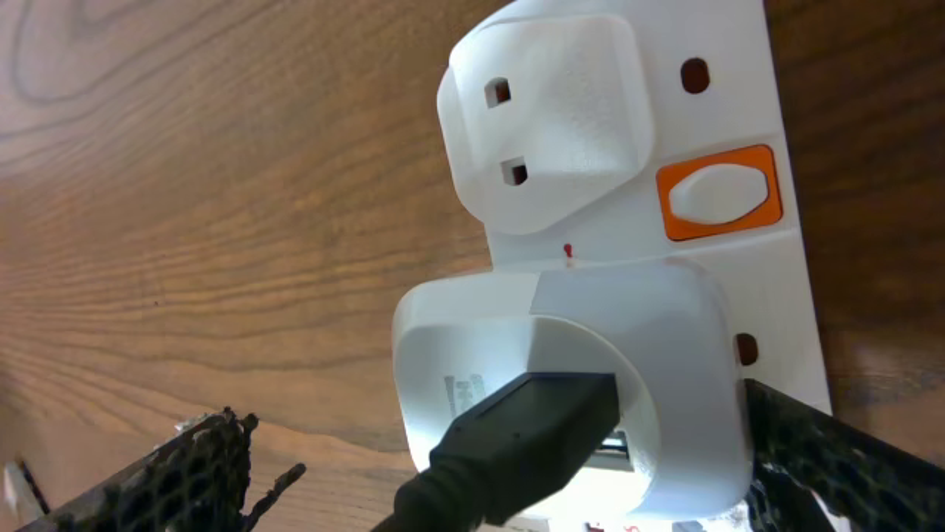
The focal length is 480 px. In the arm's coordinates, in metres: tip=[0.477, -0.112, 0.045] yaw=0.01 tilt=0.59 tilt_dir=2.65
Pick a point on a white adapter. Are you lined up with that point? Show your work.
White adapter: pixel (561, 362)
Going straight down, the gripper lands at: (566, 355)
Error right in the image ≈ 0.019 m
Error up in the image ≈ 0.021 m
Image right, in the arm's axes = (cos(yaw), sin(yaw)) = (cos(0.01), sin(0.01)) = (1.000, 0.010)
Image up, in the arm's axes = (-sin(yaw), cos(yaw)) = (-0.010, 1.000)
Move = error right · image right + error up · image up = 0.019 · (1.000, 0.010) + 0.021 · (-0.010, 1.000) = (0.019, 0.021) m
Goal = tip + move = (0.477, -0.112) + (0.019, 0.021) = (0.496, -0.091) m
Length of the move = √(0.019² + 0.021²) = 0.028 m
Lined up (within 0.02 m)? 0.028 ≥ 0.02, so no
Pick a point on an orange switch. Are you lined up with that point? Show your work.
Orange switch: pixel (721, 195)
Going straight down, the gripper lands at: (566, 355)
Error right in the image ≈ 0.038 m
Error up in the image ≈ 0.048 m
Image right, in the arm's axes = (cos(yaw), sin(yaw)) = (cos(0.01), sin(0.01)) = (1.000, 0.010)
Image up, in the arm's axes = (-sin(yaw), cos(yaw)) = (-0.010, 1.000)
Move = error right · image right + error up · image up = 0.038 · (1.000, 0.010) + 0.048 · (-0.010, 1.000) = (0.038, 0.048) m
Goal = tip + move = (0.477, -0.112) + (0.038, 0.048) = (0.515, -0.064) m
Length of the move = √(0.038² + 0.048²) = 0.061 m
Lined up (within 0.02 m)? 0.061 ≥ 0.02, so no
